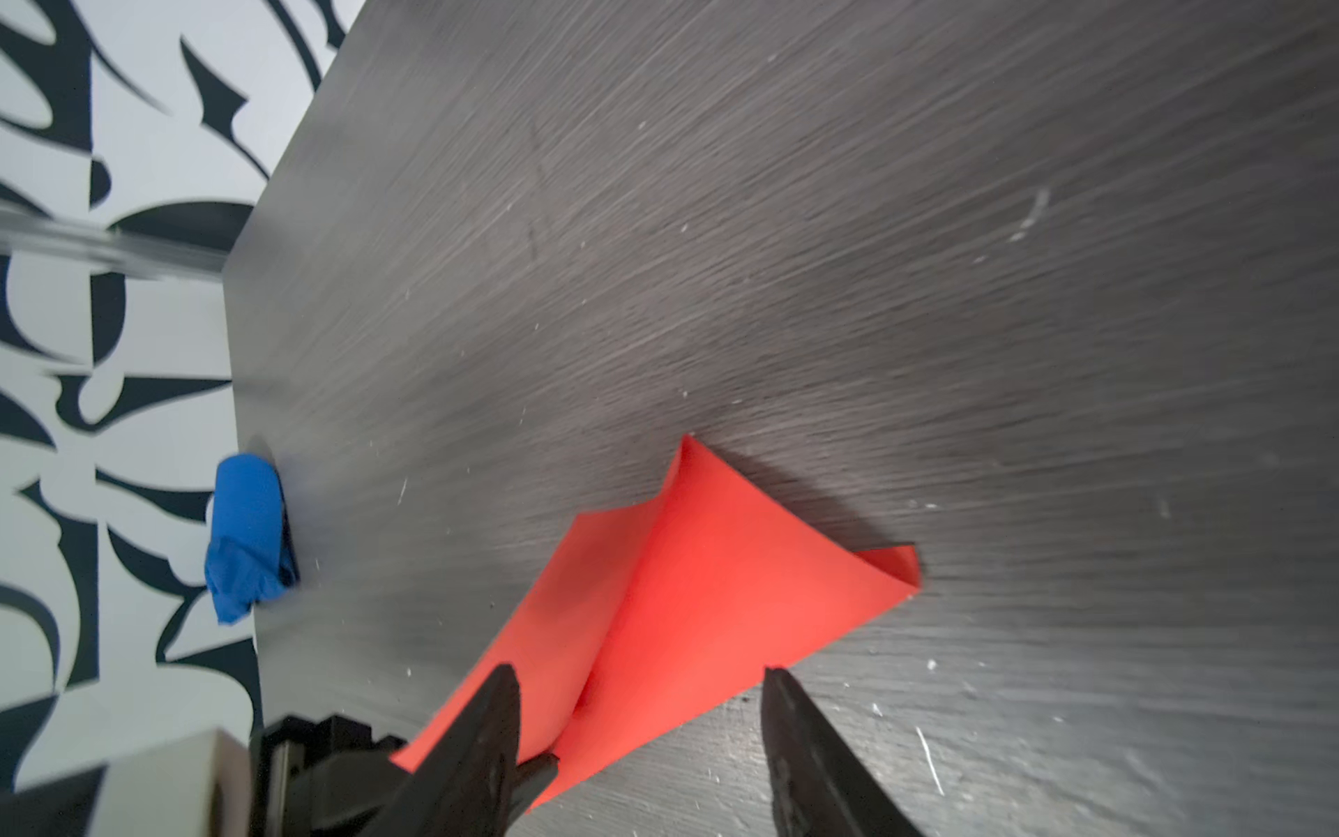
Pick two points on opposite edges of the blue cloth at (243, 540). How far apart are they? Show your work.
Real size ≈ 15.1 cm
Opposite edges: (229, 458), (255, 602)
Apparent size = √((255 − 229)² + (602 − 458)²) = 146 px
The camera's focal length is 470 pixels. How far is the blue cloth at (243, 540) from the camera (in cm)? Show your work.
Depth = focal length × real size ÷ apparent size = 470 × 15.1 ÷ 146 = 48.6 cm
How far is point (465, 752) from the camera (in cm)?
7.2
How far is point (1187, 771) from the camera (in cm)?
10.0
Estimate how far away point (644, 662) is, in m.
0.178
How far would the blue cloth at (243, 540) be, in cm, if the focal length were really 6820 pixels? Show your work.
Depth = focal length × real size ÷ apparent size = 6820 × 15.1 ÷ 146 = 705.4 cm
